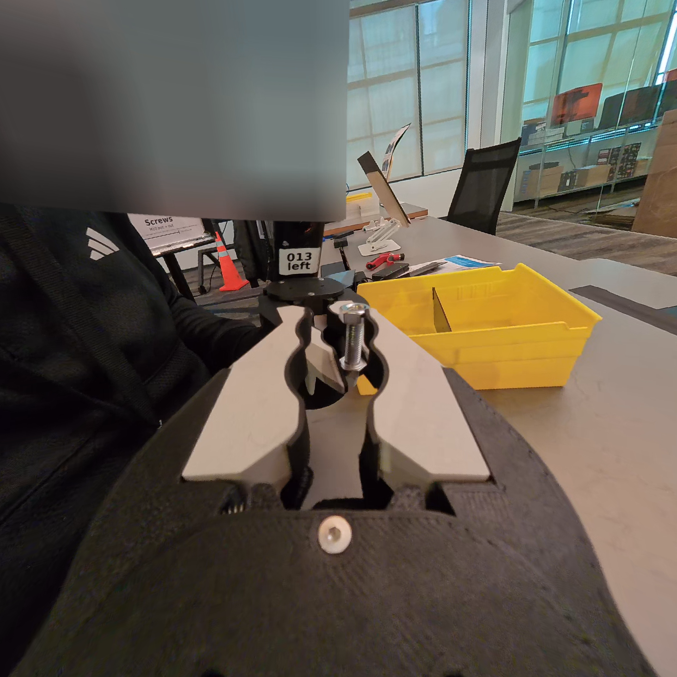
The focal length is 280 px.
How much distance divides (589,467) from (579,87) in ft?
19.720

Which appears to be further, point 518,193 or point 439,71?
point 518,193

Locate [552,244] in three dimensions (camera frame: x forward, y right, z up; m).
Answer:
(2.921, 2.199, 0.966)

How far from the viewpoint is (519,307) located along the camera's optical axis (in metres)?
0.476

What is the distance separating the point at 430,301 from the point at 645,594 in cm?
41.3

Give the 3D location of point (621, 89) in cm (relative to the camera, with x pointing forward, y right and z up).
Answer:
(394.3, 393.3, 346.3)

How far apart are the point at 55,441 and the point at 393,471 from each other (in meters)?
0.215

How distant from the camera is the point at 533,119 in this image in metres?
4.216

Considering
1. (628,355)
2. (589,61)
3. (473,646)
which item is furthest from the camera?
(589,61)

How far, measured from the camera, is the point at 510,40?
12.605 feet

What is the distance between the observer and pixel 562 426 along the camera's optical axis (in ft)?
1.032

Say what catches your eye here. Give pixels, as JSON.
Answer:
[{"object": "dark divider", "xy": [441, 315]}]

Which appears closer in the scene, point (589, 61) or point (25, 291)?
point (25, 291)

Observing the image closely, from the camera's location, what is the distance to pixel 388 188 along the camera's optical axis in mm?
1050

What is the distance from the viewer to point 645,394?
0.332 m

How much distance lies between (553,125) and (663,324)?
5537 millimetres

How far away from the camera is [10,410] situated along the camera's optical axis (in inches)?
6.25

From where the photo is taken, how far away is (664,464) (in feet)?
0.856
